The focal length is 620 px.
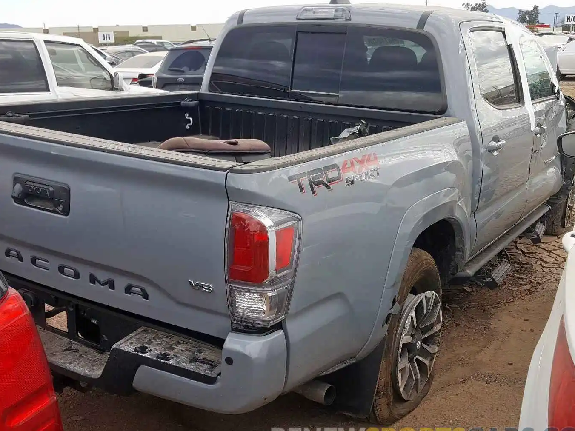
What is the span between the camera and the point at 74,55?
844 cm

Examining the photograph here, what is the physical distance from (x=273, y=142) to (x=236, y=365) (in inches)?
95.6

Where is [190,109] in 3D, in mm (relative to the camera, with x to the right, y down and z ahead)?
(-729, -795, 4627)

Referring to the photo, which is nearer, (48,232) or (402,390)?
(48,232)

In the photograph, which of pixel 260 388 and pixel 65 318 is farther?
pixel 65 318

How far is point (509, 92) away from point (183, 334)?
2.93 m

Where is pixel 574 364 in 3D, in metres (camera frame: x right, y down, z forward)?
(0.64, 0.33, 1.39)

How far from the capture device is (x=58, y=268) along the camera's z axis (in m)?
2.60

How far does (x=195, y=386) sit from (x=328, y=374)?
2.70ft

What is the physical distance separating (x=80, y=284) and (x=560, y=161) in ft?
14.3

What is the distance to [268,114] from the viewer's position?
4.31m

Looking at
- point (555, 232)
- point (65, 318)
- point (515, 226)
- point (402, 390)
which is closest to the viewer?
point (402, 390)

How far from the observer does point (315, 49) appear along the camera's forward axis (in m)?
4.05

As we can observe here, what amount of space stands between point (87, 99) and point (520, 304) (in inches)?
137

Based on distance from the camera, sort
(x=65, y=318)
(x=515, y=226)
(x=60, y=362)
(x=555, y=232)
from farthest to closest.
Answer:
(x=555, y=232) → (x=515, y=226) → (x=65, y=318) → (x=60, y=362)

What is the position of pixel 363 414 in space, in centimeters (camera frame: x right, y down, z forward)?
(36, 93, 292)

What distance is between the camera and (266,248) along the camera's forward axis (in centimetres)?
209

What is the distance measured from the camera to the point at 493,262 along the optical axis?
17.2 ft

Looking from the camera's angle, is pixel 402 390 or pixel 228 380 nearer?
pixel 228 380

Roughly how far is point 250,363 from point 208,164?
699 millimetres

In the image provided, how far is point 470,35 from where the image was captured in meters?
3.79

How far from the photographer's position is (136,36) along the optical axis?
56667mm

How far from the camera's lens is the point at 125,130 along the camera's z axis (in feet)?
13.7
